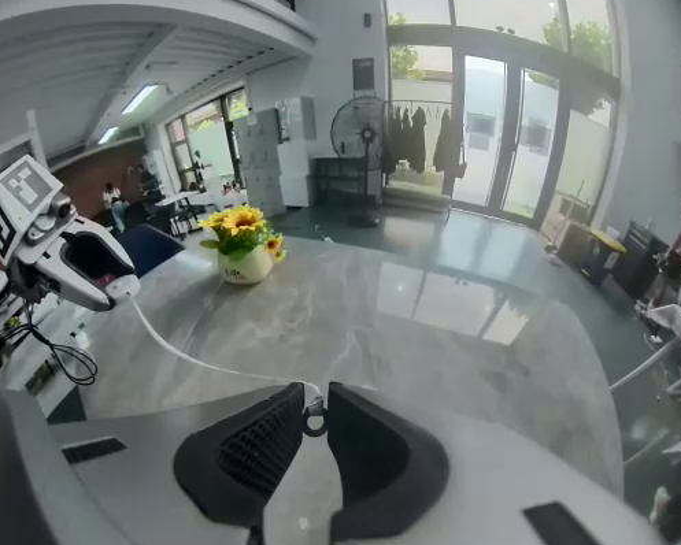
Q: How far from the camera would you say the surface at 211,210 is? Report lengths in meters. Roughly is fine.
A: about 4.3 meters
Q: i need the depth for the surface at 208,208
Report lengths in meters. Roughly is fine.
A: about 4.3 meters
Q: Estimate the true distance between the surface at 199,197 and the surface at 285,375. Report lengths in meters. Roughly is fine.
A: about 5.6 meters
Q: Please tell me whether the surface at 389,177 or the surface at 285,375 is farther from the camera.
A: the surface at 389,177
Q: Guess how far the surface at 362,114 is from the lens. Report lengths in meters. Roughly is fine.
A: about 2.6 meters
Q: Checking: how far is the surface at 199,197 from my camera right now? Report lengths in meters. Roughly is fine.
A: about 4.3 meters
